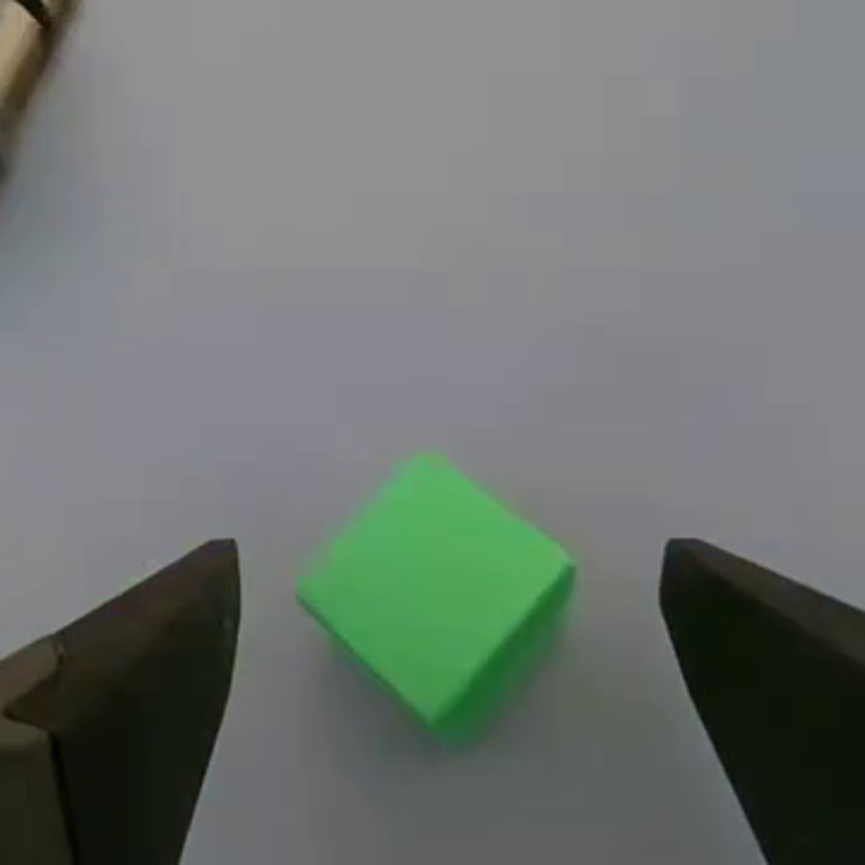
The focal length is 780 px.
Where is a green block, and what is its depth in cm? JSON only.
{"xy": [438, 592], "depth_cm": 12.1}
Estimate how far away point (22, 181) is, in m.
0.237
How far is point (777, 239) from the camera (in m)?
0.173
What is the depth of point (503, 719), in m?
0.138
